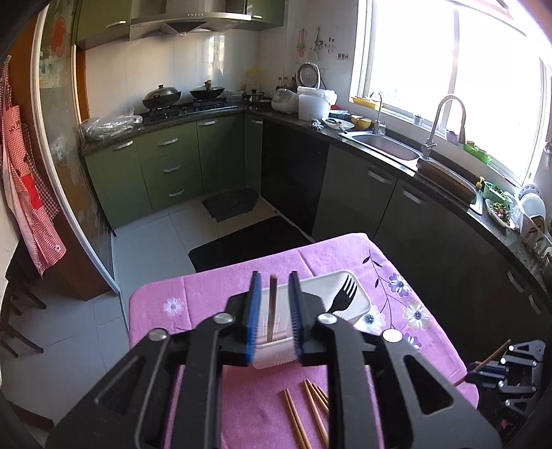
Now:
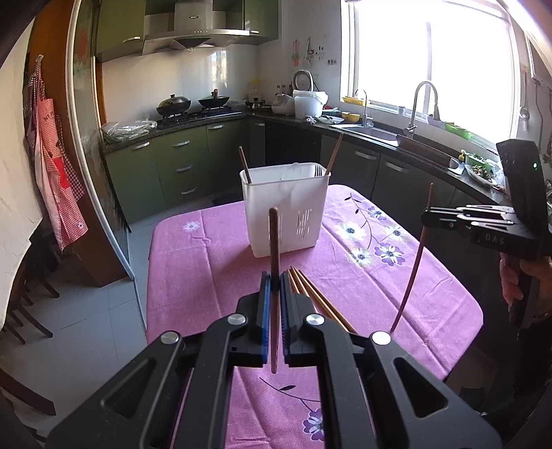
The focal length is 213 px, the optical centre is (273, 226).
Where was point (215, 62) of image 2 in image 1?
[212, 48]
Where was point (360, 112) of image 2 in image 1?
[371, 116]
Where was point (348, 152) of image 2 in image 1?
[361, 171]
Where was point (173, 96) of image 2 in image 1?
[161, 86]
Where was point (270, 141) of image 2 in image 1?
[268, 142]
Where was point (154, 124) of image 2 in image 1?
[139, 120]
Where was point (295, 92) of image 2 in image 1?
[300, 88]
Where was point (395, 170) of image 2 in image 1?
[412, 200]
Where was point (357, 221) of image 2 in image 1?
[377, 301]
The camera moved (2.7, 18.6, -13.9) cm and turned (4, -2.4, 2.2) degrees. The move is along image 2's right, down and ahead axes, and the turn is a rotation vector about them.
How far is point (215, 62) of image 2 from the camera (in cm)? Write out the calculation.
Match in image 1: (212, 48)
Lens distortion: too large to triangulate
Depth ~ 170.7 cm
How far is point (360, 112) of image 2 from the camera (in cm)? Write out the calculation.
Match in image 1: (371, 116)
Lens distortion: too large to triangulate
Depth ~ 141.6 cm
